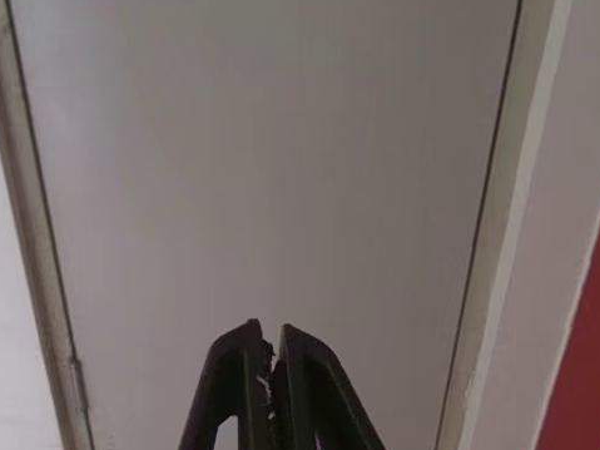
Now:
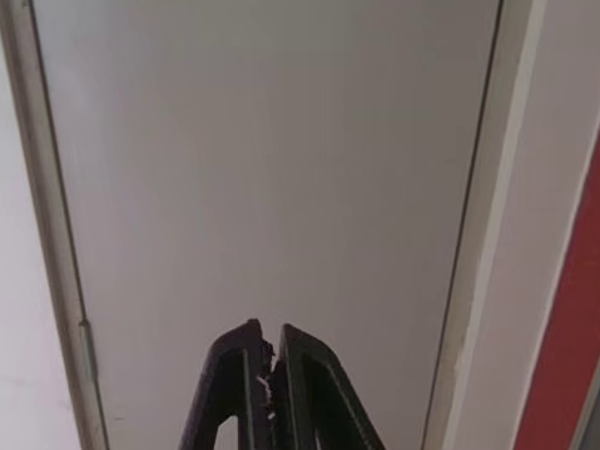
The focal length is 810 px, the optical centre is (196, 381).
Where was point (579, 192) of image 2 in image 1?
[597, 225]
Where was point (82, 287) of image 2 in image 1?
[71, 323]
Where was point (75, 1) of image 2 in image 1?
[60, 27]
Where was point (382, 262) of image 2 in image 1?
[388, 296]
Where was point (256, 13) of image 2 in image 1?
[254, 38]
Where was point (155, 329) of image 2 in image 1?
[149, 365]
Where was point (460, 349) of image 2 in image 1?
[469, 384]
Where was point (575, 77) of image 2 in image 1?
[595, 105]
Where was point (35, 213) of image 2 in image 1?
[20, 249]
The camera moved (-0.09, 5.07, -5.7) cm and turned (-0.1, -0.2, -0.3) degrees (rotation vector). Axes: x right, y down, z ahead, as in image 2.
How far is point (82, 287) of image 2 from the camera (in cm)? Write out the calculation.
Match in image 1: (71, 323)
Lens distortion: small
With the camera's turn undone = (71, 323) rotated by (0.1, 0.2, 0.3) degrees = (74, 321)
Shift in y = 321 - 287 = 34 px
Pixels from centre = 321 - 381 = -60 px
Depth = (focal length · move down - pixels from centre · move ahead) / shift = (810 · 5.07 - (-60) · (-5.7)) / 34 = (4106.7 - 342) / 34 = 3764.7 / 34 = 110.7 cm
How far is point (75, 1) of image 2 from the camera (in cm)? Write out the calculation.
Match in image 1: (60, 27)
Lens distortion: small
With the camera's turn undone = (60, 27) rotated by (0.1, 0.2, 0.3) degrees = (65, 25)
Shift in y = 25 - 1 = 24 px
Pixels from centre = 25 - 381 = -356 px
Depth = (focal length · move down - pixels from centre · move ahead) / shift = (810 · 5.07 - (-356) · (-5.7)) / 24 = (4106.7 - 2029.2) / 24 = 2077.5 / 24 = 86.6 cm
